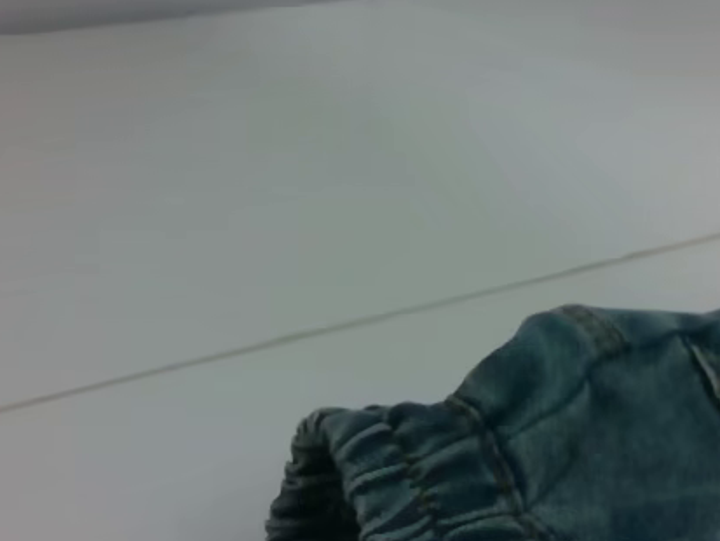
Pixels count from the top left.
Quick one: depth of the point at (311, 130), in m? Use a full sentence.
From the lens, the point at (311, 130) is about 0.681 m away.
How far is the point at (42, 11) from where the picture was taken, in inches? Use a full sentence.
Along the camera's viewing axis, the point at (42, 11) is 35.7 in out.
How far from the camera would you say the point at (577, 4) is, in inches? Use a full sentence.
Along the camera's viewing axis, the point at (577, 4) is 40.1 in out.
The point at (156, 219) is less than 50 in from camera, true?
yes
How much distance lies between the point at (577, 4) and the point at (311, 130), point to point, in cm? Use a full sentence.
The 3D distance between the point at (577, 4) and the point at (311, 130) comes to 43.9 cm.
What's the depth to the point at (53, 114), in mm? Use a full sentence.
Seen from the camera, the point at (53, 114) lies at a depth of 703 mm.
